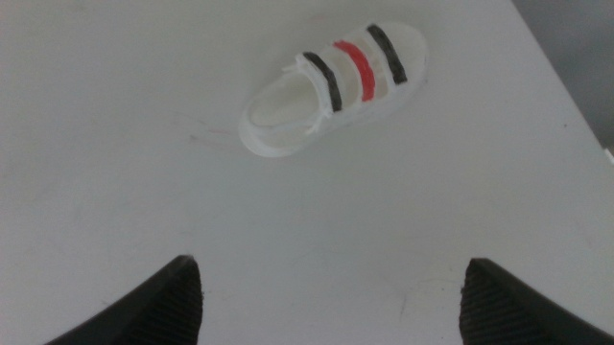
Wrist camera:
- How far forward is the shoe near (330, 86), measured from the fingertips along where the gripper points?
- ~14.7 centimeters
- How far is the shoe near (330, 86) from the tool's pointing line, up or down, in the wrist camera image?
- Up 3.1 centimeters
